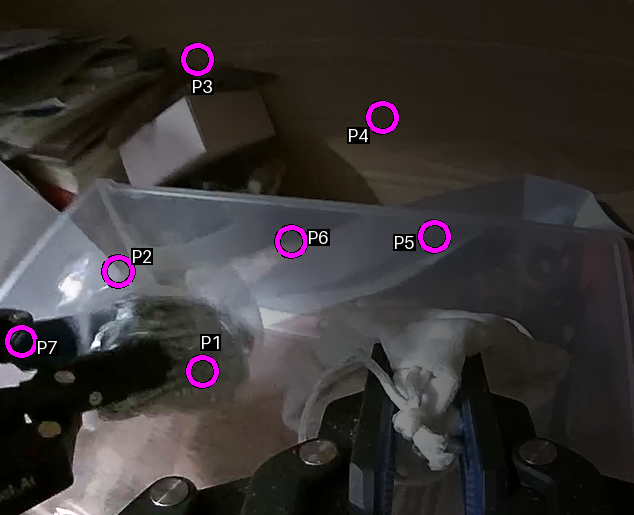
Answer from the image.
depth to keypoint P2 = 0.259 meters
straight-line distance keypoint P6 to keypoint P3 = 0.164 meters
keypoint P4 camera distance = 0.271 meters
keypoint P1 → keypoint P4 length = 0.174 meters
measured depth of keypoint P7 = 0.151 meters
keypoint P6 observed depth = 0.230 meters
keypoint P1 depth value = 0.186 meters
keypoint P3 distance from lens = 0.304 meters
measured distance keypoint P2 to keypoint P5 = 0.178 meters
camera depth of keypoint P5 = 0.184 meters
